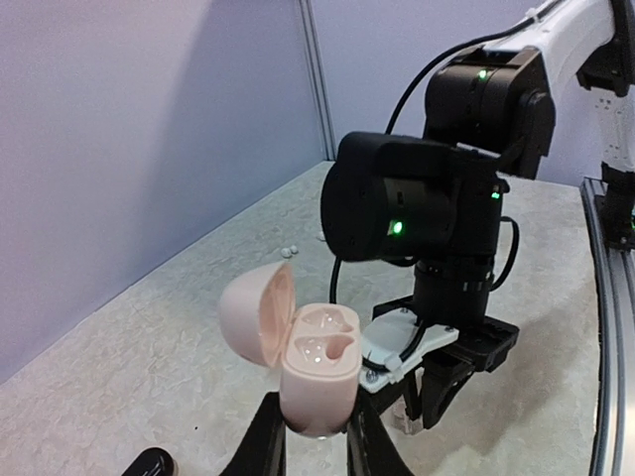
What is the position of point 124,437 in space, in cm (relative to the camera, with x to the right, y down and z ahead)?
(-21.1, 22.7, 28.5)

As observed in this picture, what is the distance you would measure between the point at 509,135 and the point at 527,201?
0.52 m

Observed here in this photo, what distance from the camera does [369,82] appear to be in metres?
0.85

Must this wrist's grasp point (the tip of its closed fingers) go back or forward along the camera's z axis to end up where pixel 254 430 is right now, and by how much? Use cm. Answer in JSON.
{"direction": "back", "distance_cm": 2.1}

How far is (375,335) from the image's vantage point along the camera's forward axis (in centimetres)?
20.3

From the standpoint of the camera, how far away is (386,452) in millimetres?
63

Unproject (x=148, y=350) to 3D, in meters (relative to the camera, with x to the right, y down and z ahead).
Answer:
(-0.229, 0.162, 0.407)

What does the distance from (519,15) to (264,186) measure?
0.74 metres

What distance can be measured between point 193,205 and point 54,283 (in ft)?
1.08

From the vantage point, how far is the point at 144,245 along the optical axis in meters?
0.60

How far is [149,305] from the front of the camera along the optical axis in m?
0.50

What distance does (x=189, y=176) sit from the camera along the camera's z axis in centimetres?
65.6

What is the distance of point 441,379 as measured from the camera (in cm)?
20.4

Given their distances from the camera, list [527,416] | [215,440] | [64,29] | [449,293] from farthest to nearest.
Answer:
[64,29] → [215,440] → [527,416] → [449,293]

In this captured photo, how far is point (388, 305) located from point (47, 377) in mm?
502

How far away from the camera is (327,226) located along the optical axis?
194mm

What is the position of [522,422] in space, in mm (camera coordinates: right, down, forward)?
(191, 175, 236)

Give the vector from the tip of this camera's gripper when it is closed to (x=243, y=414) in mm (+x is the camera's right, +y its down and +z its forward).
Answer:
(-73, 134, 215)

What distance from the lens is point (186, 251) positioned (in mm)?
641

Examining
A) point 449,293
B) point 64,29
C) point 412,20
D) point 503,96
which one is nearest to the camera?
point 503,96

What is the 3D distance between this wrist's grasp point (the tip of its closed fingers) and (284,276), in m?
0.04

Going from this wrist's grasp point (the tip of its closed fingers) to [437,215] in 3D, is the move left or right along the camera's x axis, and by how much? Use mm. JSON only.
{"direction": "right", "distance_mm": 65}

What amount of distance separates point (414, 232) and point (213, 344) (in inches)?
13.00

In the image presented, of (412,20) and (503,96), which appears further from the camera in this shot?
(412,20)

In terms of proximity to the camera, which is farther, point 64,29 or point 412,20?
point 412,20

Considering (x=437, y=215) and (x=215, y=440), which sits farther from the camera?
(x=215, y=440)
